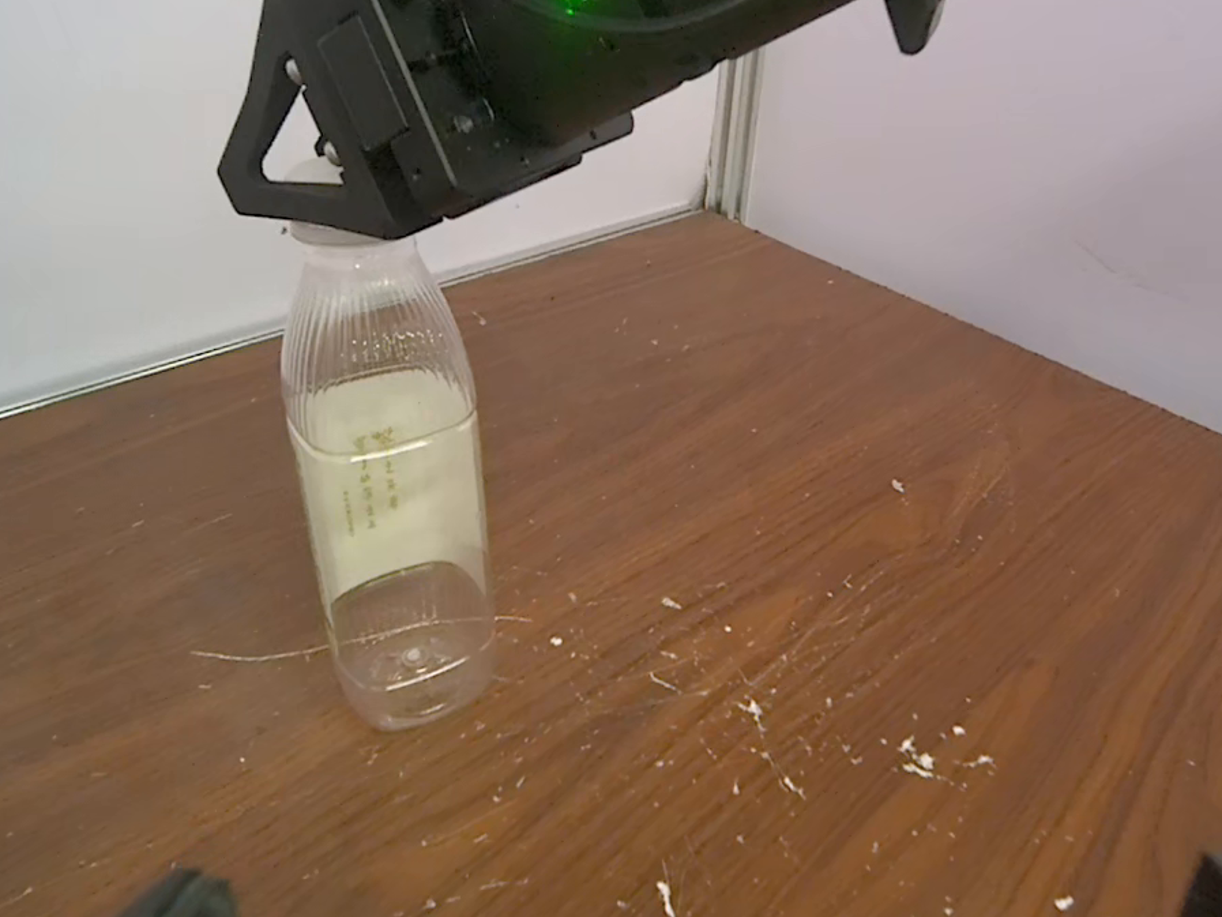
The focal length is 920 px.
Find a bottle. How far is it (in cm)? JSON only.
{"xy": [376, 372], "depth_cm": 29.5}
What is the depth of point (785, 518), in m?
0.489
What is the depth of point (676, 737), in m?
0.369
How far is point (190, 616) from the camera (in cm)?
39.9
